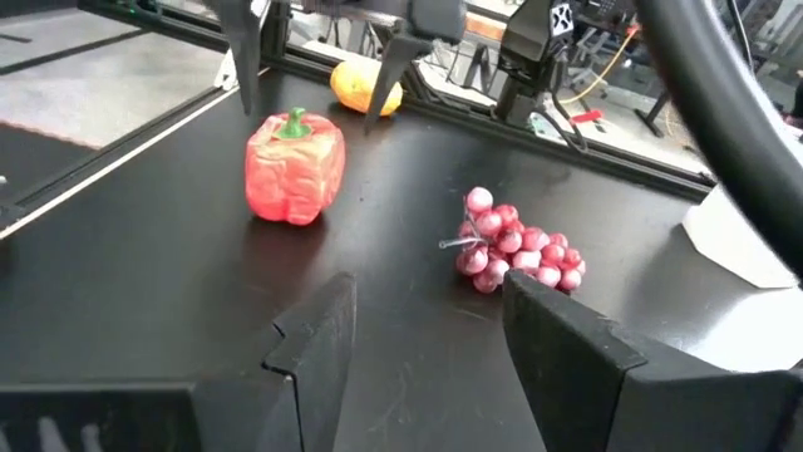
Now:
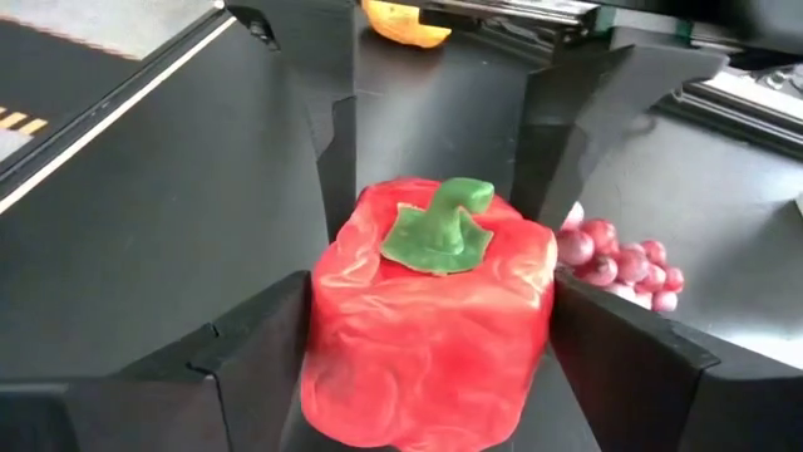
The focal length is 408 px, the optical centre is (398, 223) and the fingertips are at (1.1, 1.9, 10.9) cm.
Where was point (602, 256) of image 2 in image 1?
[509, 229]
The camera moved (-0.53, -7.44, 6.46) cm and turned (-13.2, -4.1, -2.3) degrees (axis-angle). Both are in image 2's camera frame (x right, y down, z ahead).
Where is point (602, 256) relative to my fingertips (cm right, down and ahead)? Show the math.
Match in image 1: (509, 229)
Lens distortion: small
With the camera's turn undone = (509, 229) rotated by (13.2, 4.1, 2.3) degrees = (546, 138)
Parallax in y = 138 − 256 = -118 px
Pixels from centre = 138 − 223 = -85 px
Depth = (focal length × move down − pixels from centre × move ahead) / parallax = (408 × (-7.44) − (-85) × 6.46) / (-118) = (-3035.52 − (-549.1)) / (-118) = -2486.42 / (-118) = 21.1 cm
Right of the camera = (x − centre x) × depth / focal length = (602 − 398) × 21.1 / 408 = 10.6 cm
Down from the camera = (y − centre y) × depth / focal length = (256 − 223) × 21.1 / 408 = 1.7 cm
From the fingertips = (right, down, depth) − fingertips = (10.6, 1.7, 21.1) − (1.1, 1.9, 10.9) = (9.5, -0.2, 10.2) cm
Between the fingers? no
